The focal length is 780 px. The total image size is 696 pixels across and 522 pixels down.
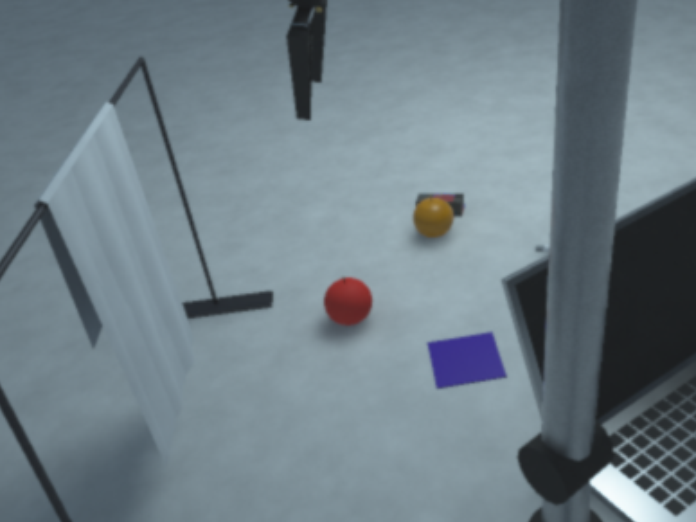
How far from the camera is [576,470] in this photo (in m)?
0.623

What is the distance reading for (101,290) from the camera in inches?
28.46

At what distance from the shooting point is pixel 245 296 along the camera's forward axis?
3.760 ft

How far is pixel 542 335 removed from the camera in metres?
0.783

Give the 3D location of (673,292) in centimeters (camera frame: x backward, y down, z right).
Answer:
(-85.7, 3.7, 37.0)

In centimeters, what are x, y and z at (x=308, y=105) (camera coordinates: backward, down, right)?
(-72.2, -14.4, -3.6)

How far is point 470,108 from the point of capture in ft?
5.292

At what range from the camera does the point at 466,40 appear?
197.8 centimetres

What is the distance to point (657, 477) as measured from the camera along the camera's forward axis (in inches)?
29.99

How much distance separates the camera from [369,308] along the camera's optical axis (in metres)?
1.049

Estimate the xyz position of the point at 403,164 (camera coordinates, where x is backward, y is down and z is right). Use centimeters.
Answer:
(-144.4, -17.9, 10.4)

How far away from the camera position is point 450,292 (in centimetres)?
109.4
